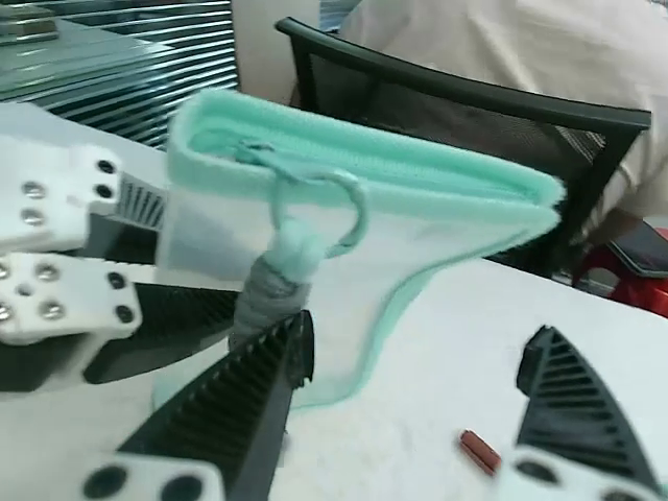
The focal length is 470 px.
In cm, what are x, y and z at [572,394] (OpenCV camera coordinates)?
(4.5, 2.9, 9.4)

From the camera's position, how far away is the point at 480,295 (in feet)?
1.536

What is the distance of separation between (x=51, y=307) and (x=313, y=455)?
23.8 centimetres

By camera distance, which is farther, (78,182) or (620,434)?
(78,182)

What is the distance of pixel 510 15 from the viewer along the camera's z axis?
60.4 cm

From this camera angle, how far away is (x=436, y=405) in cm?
36.0

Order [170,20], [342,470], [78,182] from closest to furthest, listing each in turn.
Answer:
[78,182] < [342,470] < [170,20]

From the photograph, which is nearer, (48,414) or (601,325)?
(48,414)

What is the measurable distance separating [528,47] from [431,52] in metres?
0.120

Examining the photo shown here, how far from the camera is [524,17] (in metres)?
0.599

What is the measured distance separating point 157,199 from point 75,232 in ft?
0.150

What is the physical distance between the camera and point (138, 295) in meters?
0.143

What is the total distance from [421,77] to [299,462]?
1.453 ft

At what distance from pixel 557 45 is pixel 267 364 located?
0.628 metres

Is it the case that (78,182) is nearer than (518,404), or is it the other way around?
(78,182)

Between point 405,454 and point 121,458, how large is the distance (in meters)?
0.284

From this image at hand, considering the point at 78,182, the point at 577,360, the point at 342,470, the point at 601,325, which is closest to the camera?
the point at 577,360

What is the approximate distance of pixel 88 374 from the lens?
0.136 metres

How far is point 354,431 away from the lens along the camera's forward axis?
33.3 cm

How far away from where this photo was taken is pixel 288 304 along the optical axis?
14.1 cm

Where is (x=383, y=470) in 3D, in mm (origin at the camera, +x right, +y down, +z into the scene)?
(26, 146, 315)

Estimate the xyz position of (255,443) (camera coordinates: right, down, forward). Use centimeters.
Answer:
(-1.7, 3.6, 8.9)

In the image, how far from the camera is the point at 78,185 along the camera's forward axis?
147 mm
